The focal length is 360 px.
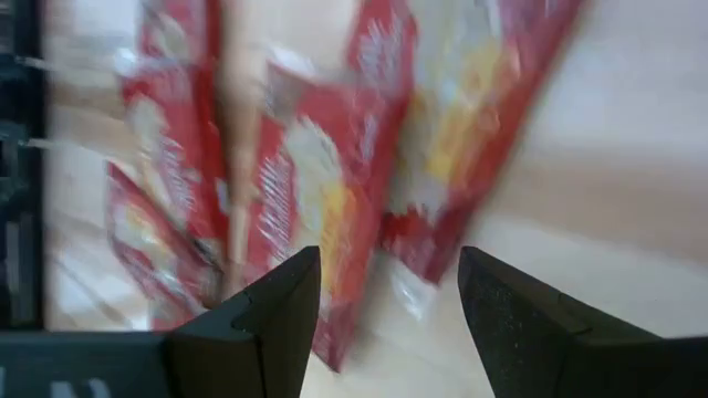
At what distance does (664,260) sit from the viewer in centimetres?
13.1

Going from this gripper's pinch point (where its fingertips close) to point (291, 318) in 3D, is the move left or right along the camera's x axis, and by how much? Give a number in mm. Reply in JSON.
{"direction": "left", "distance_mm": 24}

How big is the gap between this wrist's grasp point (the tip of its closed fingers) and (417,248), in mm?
76

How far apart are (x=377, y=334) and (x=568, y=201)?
12.6cm

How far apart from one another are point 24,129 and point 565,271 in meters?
0.683

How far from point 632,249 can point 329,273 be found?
14.2 cm

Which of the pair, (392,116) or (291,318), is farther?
(392,116)

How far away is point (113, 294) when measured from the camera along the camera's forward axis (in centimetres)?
43.8

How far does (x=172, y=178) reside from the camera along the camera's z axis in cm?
30.0

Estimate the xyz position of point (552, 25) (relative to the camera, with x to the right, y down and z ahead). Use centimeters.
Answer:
(7.8, -7.1, 14.3)

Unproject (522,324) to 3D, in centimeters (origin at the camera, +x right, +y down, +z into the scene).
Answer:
(3.3, 2.5, 7.2)

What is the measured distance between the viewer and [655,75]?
128mm

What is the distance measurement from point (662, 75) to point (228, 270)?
0.950 ft

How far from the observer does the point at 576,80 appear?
0.142 metres

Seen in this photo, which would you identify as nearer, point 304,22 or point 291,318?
point 291,318

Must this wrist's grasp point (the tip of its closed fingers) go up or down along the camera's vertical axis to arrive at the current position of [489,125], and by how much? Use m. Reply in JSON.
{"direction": "up", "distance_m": 0.052}

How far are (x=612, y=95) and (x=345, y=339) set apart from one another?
0.591 ft

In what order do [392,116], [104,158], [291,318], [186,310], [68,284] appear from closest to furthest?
1. [291,318]
2. [392,116]
3. [186,310]
4. [104,158]
5. [68,284]

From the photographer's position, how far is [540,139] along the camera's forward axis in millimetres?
152

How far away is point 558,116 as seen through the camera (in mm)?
147

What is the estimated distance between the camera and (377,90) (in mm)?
183

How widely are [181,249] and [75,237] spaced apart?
31.7 cm

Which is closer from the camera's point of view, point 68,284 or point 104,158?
point 104,158

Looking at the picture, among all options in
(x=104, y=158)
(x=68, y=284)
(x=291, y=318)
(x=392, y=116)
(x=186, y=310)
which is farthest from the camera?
(x=68, y=284)

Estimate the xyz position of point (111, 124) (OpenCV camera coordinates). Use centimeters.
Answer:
(-27.6, -8.6, 39.6)

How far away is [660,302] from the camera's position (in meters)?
0.133

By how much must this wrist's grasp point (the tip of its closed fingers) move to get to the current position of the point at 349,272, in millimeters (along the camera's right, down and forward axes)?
(-16, 21, 89)
